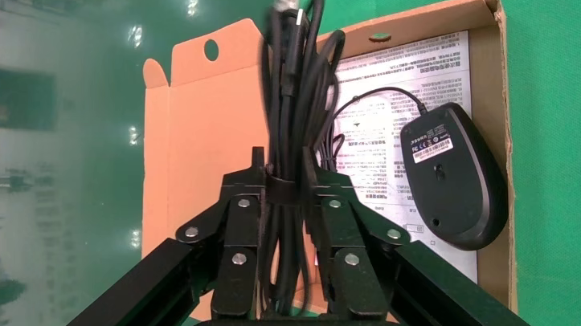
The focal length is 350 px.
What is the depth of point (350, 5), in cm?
32.9
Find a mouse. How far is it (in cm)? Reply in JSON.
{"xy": [454, 173], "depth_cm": 25.4}
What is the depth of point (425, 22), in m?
0.26
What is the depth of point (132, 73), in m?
0.61
